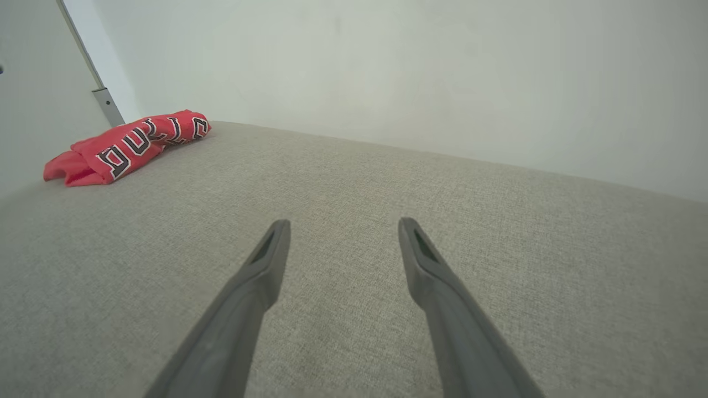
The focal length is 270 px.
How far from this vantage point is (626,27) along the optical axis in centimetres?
28.6

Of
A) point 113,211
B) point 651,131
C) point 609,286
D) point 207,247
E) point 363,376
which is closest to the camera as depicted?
point 363,376

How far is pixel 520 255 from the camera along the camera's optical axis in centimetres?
16.7

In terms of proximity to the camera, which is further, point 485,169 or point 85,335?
point 485,169

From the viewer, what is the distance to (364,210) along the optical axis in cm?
21.5

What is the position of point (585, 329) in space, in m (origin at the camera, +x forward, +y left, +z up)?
(0.126, -0.112, -0.054)

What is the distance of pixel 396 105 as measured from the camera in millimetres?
472

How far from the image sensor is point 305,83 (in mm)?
541

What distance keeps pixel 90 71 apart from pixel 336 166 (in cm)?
103.5

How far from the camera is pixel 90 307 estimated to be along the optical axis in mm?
164

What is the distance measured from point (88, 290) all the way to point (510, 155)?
516 mm

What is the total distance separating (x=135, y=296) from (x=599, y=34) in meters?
0.524

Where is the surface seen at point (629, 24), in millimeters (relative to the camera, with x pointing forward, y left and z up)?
(284, -313, 221)

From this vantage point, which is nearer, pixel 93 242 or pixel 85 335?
pixel 85 335

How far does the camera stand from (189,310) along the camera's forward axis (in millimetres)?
153

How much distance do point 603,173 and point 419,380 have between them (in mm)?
434

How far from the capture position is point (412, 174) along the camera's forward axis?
265mm

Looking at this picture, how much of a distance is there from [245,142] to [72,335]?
282mm

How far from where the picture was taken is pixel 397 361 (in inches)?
4.81

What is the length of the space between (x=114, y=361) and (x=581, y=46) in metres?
0.529

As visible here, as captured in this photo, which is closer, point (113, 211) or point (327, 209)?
point (327, 209)

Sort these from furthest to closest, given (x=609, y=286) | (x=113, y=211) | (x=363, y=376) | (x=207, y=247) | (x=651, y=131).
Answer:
(x=651, y=131) → (x=113, y=211) → (x=207, y=247) → (x=609, y=286) → (x=363, y=376)

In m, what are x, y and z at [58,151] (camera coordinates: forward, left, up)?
(0.784, 0.920, 0.207)
